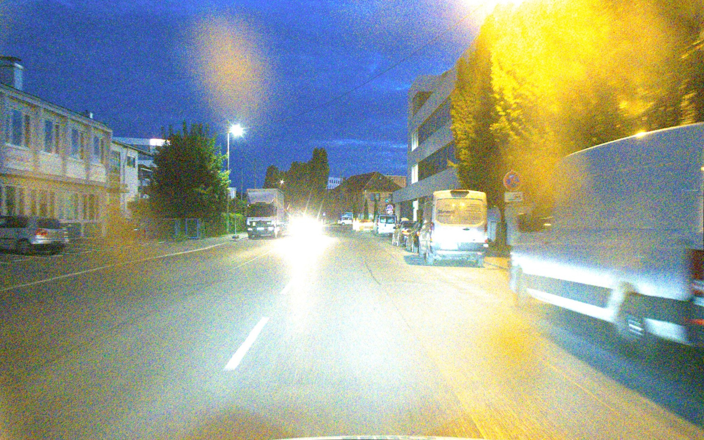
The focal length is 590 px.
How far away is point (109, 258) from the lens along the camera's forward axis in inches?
902

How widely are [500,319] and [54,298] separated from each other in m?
8.65

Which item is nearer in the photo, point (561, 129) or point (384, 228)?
point (561, 129)

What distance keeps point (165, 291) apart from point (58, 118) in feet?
75.3

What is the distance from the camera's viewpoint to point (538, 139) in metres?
20.7

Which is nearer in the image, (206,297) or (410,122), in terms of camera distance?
(206,297)

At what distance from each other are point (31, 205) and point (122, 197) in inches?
1245

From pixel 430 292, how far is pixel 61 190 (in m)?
26.8

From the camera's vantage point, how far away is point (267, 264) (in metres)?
19.6

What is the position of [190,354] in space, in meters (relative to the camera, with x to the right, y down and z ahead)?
(-1.88, 1.48, 6.66)

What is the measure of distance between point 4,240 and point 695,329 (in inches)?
933

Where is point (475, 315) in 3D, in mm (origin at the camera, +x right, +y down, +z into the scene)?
(1903, 1529, 9565)

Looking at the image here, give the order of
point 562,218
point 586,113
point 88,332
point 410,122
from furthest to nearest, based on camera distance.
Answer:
point 410,122 → point 586,113 → point 562,218 → point 88,332

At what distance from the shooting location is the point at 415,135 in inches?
2510

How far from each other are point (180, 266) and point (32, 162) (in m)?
14.1

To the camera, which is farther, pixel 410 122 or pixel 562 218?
pixel 410 122

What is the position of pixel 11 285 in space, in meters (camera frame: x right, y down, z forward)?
(-8.24, 1.57, 14.07)

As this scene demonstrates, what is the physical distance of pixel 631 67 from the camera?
13.2 m

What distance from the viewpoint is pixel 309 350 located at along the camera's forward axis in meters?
6.92

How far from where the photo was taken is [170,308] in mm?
10011

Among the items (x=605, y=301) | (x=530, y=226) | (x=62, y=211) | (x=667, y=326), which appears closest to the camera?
(x=667, y=326)

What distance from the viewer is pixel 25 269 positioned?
1751cm

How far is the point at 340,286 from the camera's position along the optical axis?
13298 millimetres
